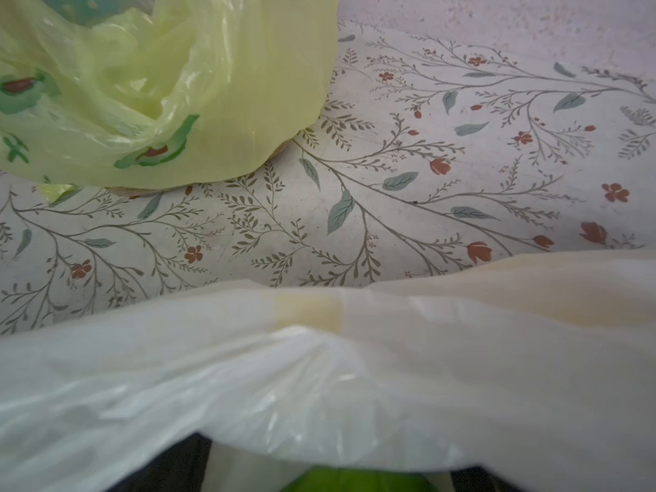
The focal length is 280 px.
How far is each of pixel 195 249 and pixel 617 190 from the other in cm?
30.9

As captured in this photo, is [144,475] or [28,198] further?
[28,198]

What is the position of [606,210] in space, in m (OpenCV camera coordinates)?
(0.191, -0.023, 0.188)

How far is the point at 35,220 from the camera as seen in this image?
0.242m

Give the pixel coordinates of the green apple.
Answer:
(358, 481)

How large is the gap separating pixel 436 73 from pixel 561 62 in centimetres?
11.8

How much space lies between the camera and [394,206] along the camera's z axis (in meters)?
0.208

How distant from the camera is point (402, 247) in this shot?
7.54 inches

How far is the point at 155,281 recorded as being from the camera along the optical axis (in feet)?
0.658

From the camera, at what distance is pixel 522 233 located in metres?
0.187

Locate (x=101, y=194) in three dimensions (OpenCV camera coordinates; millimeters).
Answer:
(-206, -43, 248)

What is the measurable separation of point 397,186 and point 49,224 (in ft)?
0.982

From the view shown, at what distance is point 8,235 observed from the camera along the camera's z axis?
23.7 centimetres

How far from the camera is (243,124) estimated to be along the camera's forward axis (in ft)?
0.493

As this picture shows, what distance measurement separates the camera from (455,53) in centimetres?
29.2

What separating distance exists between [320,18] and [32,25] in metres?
0.157

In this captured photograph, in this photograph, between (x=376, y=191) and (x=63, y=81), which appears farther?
(x=376, y=191)

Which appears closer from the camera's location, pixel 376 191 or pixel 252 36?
pixel 252 36
